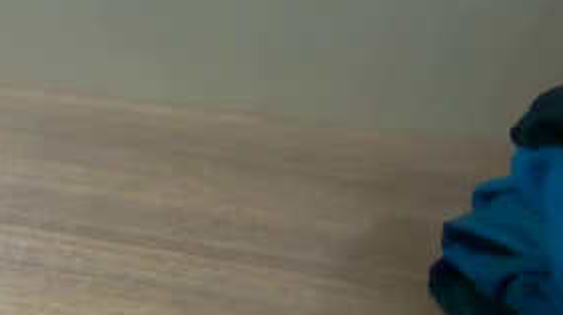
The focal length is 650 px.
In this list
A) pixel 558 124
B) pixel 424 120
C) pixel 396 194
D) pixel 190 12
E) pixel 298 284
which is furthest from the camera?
pixel 424 120

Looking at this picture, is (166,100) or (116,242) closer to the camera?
(116,242)

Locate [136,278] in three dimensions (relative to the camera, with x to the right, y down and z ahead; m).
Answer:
(-0.089, 0.075, 0.395)

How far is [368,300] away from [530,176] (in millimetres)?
116

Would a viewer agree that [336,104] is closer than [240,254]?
No

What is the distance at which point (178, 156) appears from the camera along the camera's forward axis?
1.772ft

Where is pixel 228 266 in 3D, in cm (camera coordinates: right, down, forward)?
(-3.5, 6.9, 42.0)

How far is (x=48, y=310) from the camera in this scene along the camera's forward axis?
0.357 meters

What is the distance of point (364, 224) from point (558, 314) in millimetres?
170

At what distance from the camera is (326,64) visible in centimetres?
61.4

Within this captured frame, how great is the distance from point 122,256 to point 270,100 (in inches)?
10.39

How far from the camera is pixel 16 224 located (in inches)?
16.58

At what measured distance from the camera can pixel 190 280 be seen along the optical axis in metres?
0.402

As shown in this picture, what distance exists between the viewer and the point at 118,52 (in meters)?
0.605

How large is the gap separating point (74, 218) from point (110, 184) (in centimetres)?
5.4

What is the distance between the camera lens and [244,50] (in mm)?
606

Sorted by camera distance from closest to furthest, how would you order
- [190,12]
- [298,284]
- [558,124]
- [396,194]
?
1. [558,124]
2. [298,284]
3. [396,194]
4. [190,12]

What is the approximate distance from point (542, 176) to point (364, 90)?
0.276m

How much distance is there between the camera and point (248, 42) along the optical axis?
0.602 meters

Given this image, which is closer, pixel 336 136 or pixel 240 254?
pixel 240 254

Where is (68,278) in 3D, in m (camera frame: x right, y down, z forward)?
(-0.129, 0.074, 0.384)

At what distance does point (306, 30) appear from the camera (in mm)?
597

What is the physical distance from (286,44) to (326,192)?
6.17 inches
